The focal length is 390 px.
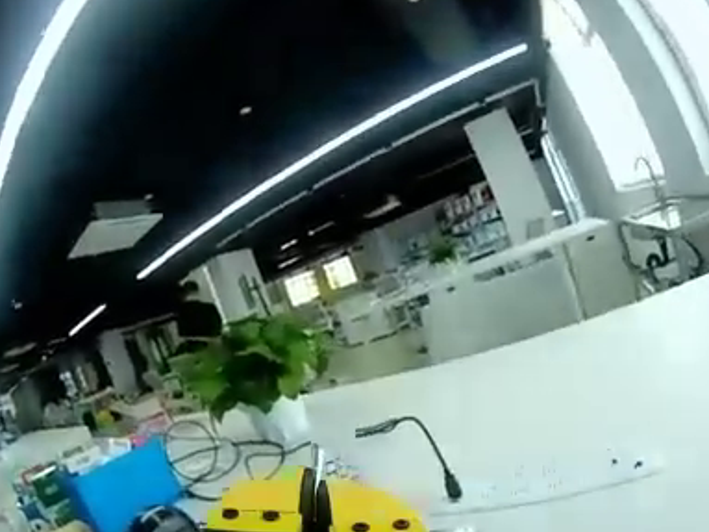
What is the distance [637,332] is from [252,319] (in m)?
0.829

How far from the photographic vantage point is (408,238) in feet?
17.251

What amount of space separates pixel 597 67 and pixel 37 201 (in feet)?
15.316

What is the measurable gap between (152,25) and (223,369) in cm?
204.4

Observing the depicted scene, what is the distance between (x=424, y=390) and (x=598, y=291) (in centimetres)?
229.0

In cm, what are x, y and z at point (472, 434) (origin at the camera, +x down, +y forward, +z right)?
(26.4, 56.4, 19.1)

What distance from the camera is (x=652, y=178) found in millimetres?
1972

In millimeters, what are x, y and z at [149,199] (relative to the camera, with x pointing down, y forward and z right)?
(-714, 3635, -2110)

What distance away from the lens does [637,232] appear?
1819 mm

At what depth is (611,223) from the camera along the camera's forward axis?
2.250 m

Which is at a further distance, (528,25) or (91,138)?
(528,25)

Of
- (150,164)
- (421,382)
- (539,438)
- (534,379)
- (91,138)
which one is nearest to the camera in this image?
(539,438)

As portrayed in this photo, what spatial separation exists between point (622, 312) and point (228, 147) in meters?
3.451

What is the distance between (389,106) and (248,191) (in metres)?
1.875

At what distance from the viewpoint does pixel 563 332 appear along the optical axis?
2.719ft

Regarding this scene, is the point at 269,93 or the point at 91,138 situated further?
the point at 269,93

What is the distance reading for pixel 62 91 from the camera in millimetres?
1761

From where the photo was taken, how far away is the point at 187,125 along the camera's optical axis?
284.3cm

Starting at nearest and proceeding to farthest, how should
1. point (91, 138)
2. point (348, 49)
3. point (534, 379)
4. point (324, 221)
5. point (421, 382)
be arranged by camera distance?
point (534, 379) < point (421, 382) < point (91, 138) < point (348, 49) < point (324, 221)

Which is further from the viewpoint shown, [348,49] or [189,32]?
[348,49]

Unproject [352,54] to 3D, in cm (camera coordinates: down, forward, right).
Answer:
(-167.7, 280.3, 0.4)

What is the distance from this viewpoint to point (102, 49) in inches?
65.69

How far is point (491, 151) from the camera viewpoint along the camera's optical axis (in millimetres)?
4804
